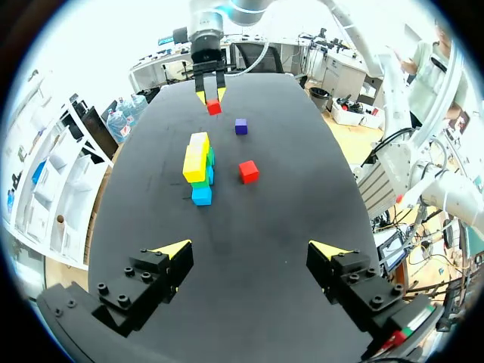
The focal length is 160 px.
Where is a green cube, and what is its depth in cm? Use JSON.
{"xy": [202, 184], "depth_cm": 27.2}
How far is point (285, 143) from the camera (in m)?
0.386
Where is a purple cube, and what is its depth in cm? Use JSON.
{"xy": [240, 122], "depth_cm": 38.5}
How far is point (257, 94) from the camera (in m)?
0.528
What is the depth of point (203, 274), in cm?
23.2
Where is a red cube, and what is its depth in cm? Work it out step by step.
Location: (247, 169)
Edges: (245, 162), (252, 181)
Apparent span = √((252 − 245)² + (181 − 162)²) = 20 px
Physical span ≈ 4.2 cm
Distance = focal length × physical span / apparent span = 160 × 4.2 / 20 = 33.6 cm
